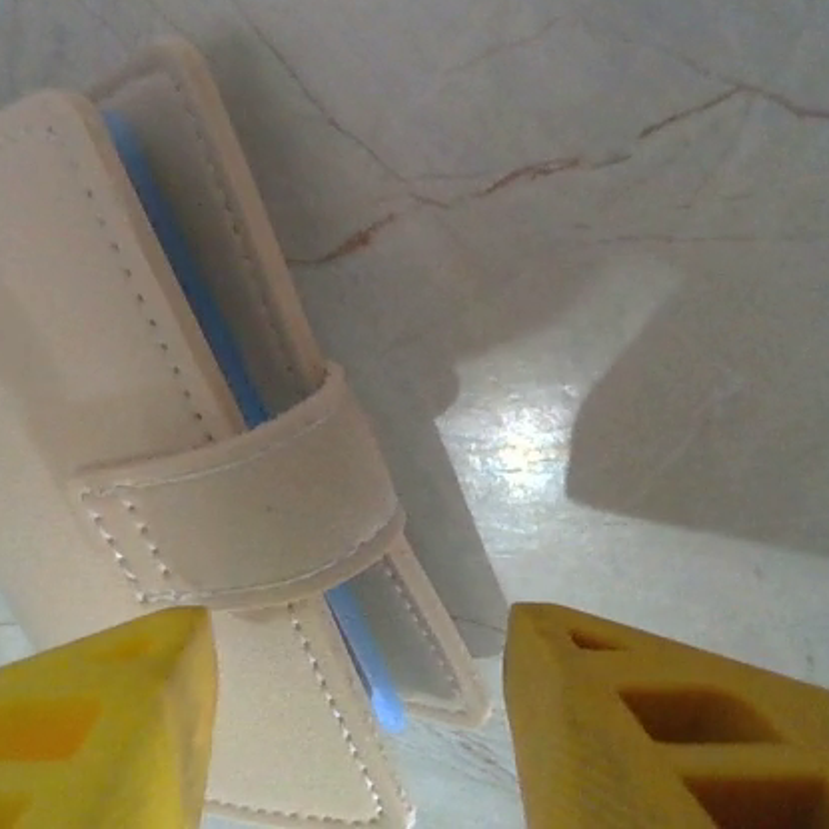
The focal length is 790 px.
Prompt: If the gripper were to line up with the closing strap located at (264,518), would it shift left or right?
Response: left

